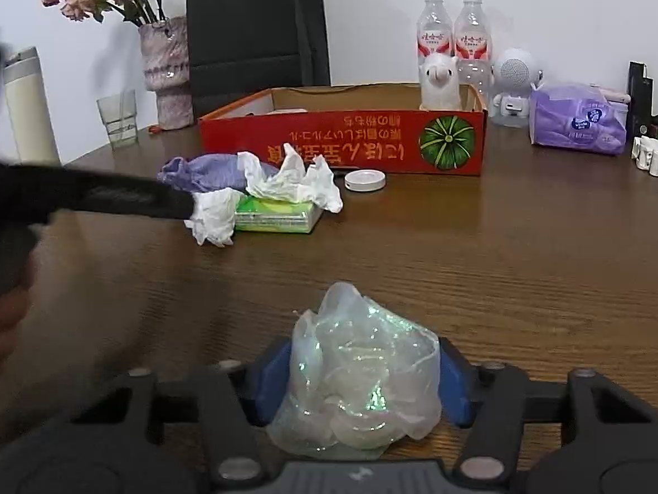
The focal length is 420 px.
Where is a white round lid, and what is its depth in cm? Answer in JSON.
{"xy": [366, 180], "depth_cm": 39.5}
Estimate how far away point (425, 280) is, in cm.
26.2
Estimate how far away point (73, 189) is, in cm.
15.3
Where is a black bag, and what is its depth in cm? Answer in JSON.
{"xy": [257, 31], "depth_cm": 62.3}
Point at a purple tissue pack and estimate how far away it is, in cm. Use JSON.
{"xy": [567, 114], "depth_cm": 48.7}
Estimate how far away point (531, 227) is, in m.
0.318
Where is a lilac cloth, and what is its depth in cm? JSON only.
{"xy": [211, 172], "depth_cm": 36.8}
